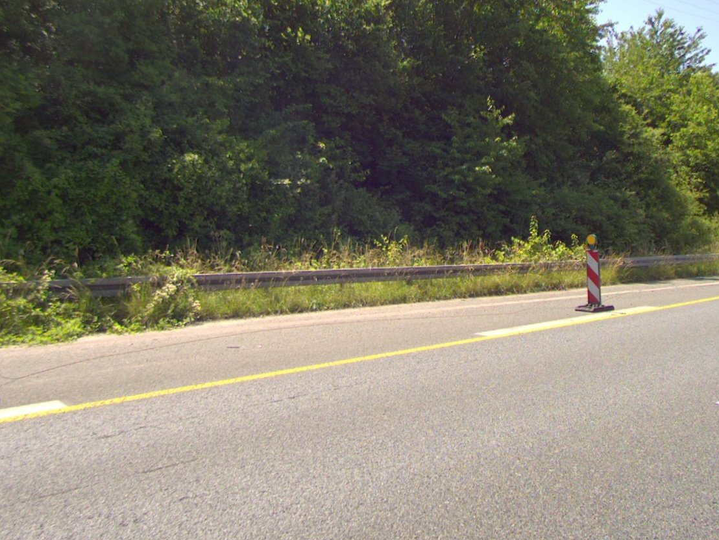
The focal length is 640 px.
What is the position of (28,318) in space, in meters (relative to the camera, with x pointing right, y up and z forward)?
(-4.95, -0.68, 9.73)

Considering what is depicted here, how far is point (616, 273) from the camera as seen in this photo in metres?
20.2

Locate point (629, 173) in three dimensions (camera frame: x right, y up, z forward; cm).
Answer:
(1217, 416, 2870)

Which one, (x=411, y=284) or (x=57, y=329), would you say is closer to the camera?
(x=57, y=329)

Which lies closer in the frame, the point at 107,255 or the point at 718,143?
the point at 107,255

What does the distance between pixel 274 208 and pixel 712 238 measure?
22.4 meters

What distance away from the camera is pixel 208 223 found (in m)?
15.5

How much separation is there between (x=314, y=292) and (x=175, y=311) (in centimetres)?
331

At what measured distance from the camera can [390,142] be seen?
73.5 ft

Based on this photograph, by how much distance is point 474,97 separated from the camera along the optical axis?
25209mm

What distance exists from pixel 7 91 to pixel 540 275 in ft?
43.6

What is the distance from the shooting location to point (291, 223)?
1794cm

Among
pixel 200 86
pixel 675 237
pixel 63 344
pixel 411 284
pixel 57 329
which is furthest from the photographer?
pixel 675 237

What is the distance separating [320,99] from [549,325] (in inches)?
481

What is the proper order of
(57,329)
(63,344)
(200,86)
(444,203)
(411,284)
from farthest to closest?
(444,203), (200,86), (411,284), (57,329), (63,344)

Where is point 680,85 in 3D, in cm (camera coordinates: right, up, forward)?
(1871, 1033, 3685)

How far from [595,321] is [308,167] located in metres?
9.24

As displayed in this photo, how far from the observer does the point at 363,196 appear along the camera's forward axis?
18866 millimetres

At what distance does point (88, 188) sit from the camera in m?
13.1

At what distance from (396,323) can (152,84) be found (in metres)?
9.40

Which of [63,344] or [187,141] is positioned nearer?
[63,344]

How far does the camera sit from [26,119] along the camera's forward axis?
550 inches

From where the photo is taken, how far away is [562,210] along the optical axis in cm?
2365
